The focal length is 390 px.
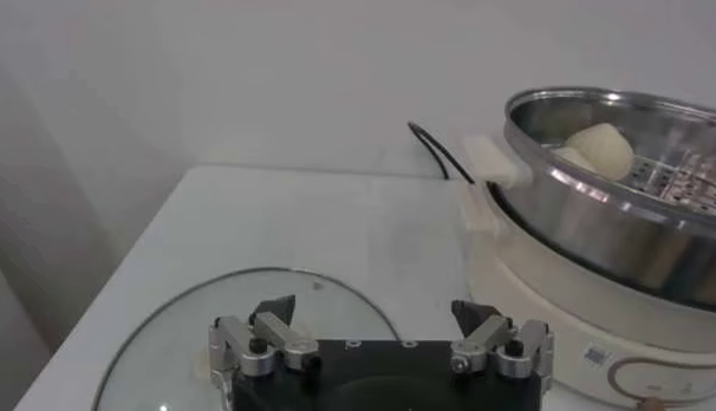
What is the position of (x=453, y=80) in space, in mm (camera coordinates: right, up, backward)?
(148, 193, -608)

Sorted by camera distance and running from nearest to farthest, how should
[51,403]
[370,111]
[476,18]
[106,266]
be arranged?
[51,403]
[476,18]
[370,111]
[106,266]

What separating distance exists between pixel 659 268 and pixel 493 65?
0.407 meters

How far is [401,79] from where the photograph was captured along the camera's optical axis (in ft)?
1.992

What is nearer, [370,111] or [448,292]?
[448,292]

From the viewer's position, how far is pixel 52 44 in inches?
22.14

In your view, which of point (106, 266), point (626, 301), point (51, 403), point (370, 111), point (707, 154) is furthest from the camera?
point (106, 266)

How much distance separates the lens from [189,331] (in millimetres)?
396

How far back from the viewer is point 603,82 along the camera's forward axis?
0.613 metres

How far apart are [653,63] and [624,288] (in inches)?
18.89

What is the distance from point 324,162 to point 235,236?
0.221 m

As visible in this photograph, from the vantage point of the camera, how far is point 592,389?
36.2cm

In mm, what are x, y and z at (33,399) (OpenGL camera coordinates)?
(-287, -172, -335)

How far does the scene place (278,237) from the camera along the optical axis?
540 millimetres

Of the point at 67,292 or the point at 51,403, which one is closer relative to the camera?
the point at 51,403

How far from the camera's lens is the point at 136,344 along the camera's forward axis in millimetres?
379

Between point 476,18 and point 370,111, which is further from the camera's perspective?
point 370,111

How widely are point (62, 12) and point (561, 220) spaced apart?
2.244 feet

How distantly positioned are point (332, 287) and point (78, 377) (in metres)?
0.263

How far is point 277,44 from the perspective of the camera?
574 millimetres

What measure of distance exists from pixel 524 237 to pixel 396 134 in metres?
0.349

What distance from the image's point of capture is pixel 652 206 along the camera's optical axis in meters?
0.269

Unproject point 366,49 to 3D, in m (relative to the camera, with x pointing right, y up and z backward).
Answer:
(0.013, 0.232, -0.581)
